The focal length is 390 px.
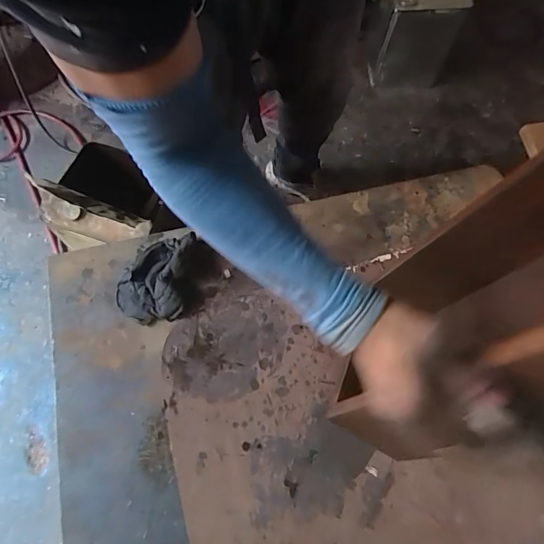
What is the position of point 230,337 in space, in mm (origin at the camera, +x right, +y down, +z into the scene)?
(-70, 112, 658)

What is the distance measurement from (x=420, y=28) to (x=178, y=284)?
136.4 cm

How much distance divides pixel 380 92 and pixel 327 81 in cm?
79.8

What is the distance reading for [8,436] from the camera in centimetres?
98.3

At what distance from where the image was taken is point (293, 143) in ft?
3.002

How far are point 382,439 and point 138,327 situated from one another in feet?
1.400

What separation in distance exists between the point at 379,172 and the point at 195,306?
0.919 metres

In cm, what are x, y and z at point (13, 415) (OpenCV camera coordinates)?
(-67.2, 37.3, 100.2)

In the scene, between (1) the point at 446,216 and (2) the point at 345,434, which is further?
(1) the point at 446,216

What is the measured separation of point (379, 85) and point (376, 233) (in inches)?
35.87

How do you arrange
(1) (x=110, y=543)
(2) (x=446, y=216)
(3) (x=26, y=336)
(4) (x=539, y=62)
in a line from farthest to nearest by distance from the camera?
1. (4) (x=539, y=62)
2. (3) (x=26, y=336)
3. (2) (x=446, y=216)
4. (1) (x=110, y=543)

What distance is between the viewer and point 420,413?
31.4 cm

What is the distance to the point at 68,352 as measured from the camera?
2.125ft

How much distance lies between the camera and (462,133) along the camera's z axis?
1359mm

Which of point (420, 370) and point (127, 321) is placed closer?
point (420, 370)

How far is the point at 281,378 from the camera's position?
2.090 feet

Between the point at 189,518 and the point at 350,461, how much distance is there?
0.252 meters

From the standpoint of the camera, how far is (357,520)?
22.38 inches

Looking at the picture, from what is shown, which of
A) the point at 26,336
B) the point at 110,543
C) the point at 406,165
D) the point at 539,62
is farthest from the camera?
the point at 539,62

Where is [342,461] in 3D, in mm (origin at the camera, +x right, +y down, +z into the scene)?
(109, 292, 594)

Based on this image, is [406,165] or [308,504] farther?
[406,165]

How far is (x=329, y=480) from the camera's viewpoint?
1.915 feet

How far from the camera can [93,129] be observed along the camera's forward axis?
134.2cm
